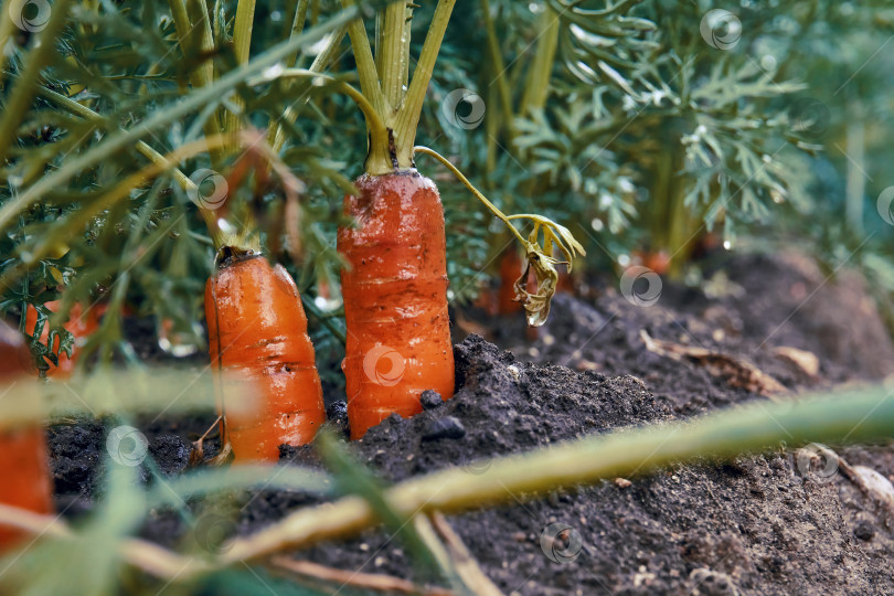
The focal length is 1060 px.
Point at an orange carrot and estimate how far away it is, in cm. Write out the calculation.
Location: (395, 298)
Opposite edges: (393, 411), (397, 172)
Size in pixels = sqrt((397 - 393)**2 + (411 - 172)**2) = 239 px
Real size ~ 8.4 cm
Distance = focal length * real size / size in pixels = 1060 * 8.4 / 239 = 37.3 cm
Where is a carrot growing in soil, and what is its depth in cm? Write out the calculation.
Location: (263, 354)
Opposite edges: (241, 251), (278, 458)
Size in pixels = sqrt((278 - 241)**2 + (458 - 251)**2) = 210 px
Real size ~ 7.6 cm
Distance = focal length * real size / size in pixels = 1060 * 7.6 / 210 = 38.4 cm
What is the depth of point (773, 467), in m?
0.398
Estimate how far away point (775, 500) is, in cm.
38.3
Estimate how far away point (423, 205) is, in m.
0.373
